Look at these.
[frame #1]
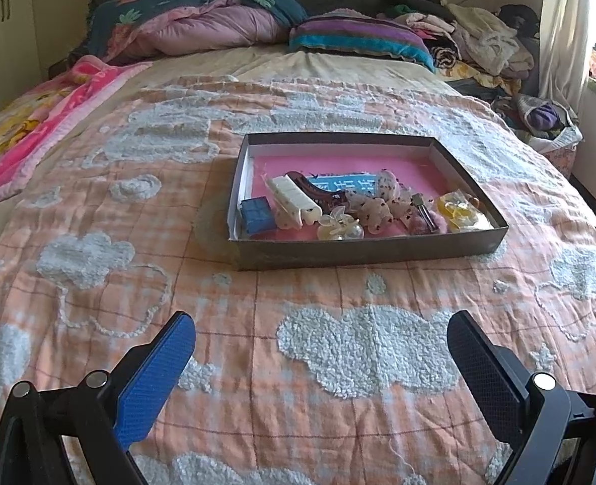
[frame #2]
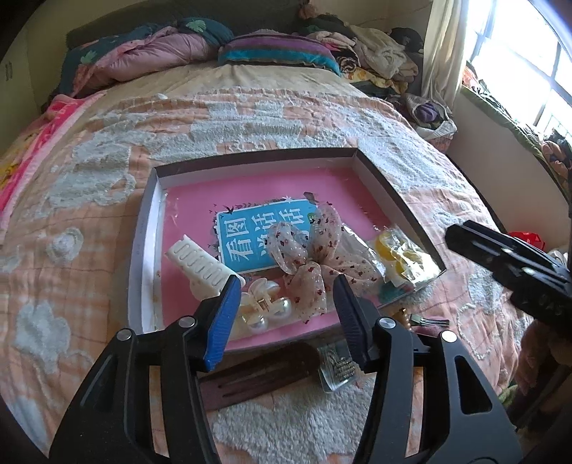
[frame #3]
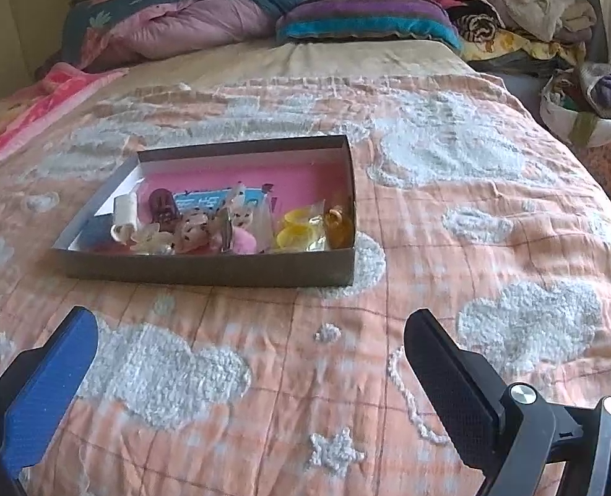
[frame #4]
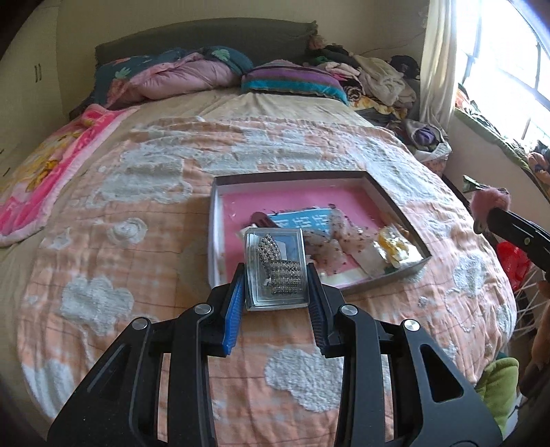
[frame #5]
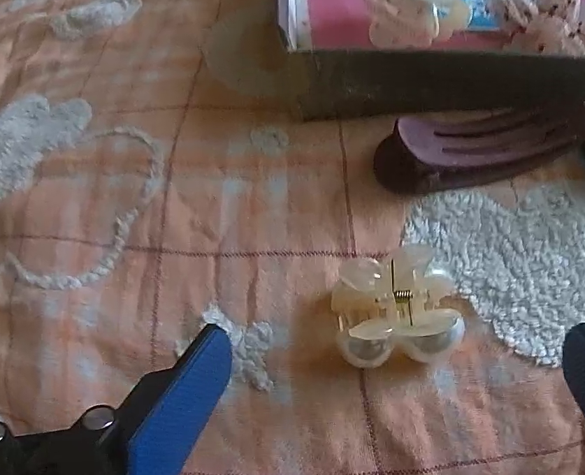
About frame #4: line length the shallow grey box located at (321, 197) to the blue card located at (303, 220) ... 3.0 inches
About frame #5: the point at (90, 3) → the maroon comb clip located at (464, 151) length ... 12.6 inches
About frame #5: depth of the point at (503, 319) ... 5.6 inches
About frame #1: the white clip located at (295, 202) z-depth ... 12.2 inches
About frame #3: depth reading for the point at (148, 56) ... 49.7 inches
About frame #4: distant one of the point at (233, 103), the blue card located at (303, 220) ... the point at (233, 103)
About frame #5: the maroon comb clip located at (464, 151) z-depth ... 6.7 inches
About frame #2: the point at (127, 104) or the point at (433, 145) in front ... the point at (127, 104)
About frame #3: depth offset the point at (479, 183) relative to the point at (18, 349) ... 5.7 inches
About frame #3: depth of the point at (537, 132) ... 20.8 inches
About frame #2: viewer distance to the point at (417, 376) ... 6.3 inches
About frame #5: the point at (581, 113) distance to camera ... 6.5 inches
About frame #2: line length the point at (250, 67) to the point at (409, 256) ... 38.9 inches
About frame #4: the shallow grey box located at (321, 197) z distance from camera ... 14.9 inches
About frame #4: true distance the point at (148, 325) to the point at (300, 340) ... 7.4 inches
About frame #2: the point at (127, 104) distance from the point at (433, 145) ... 62.7 inches
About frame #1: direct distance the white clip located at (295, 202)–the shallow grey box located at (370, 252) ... 3.5 inches
